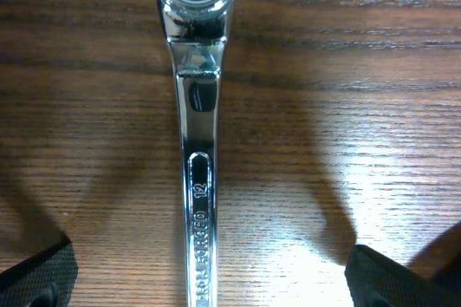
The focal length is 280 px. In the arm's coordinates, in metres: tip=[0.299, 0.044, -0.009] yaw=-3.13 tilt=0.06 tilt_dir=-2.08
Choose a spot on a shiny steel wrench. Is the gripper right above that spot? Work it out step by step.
Shiny steel wrench: at (194, 18)
Spot straight below the gripper: (210, 258)
Gap right in the picture ≈ -0.004 m
Gap up in the picture ≈ 0.072 m
Picture right, in the arm's axes = (cos(yaw), sin(yaw)) = (cos(-3.13), sin(-3.13)) = (-1.000, -0.012)
Picture up, in the arm's axes = (-sin(yaw), cos(yaw)) = (0.012, -1.000)
Move = gap right · picture right + gap up · picture up = -0.004 · (-1.000, -0.012) + 0.072 · (0.012, -1.000) = (0.005, -0.072) m
Target = tip + move = (0.299, 0.044) + (0.005, -0.072) = (0.304, -0.028) m
Length of the move = √(0.005² + (-0.072)²) = 0.072 m
Lined up (within 0.02 m)? 0.072 ≥ 0.02, so no
